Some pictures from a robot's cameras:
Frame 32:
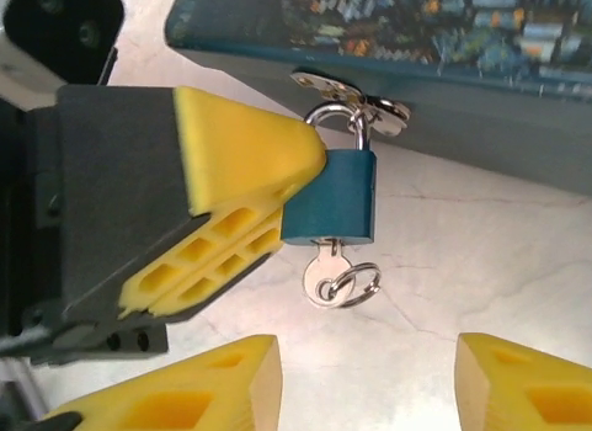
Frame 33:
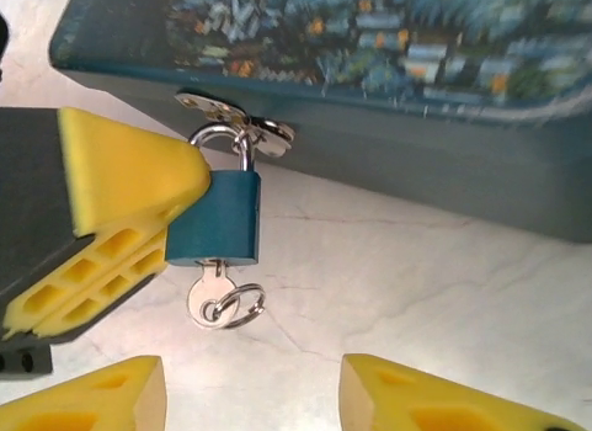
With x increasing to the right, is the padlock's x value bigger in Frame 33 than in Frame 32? No
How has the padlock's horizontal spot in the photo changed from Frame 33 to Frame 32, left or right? Right
